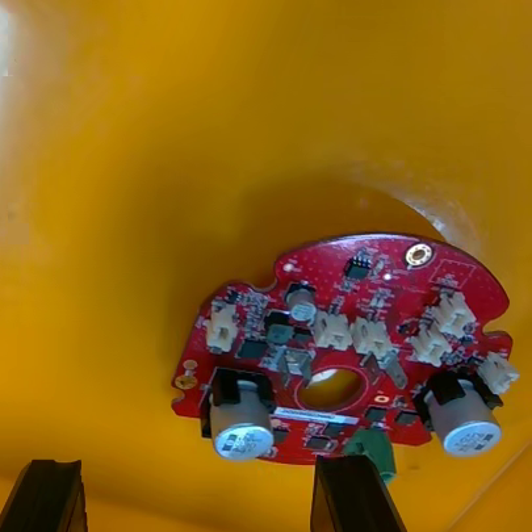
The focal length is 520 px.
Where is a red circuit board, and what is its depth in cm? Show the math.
Location: (402, 298)
Edges: (175, 376), (488, 322)
Apparent size = √((488 − 175)² + (376 − 322)²) = 318 px
Physical size ≈ 8.5 cm
Distance = focal length × physical size ÷ apparent size = 520 × 8.5 ÷ 318 = 13.9 cm
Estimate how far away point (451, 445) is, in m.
0.140
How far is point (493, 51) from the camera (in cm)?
11.9
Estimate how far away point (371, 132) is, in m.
0.125
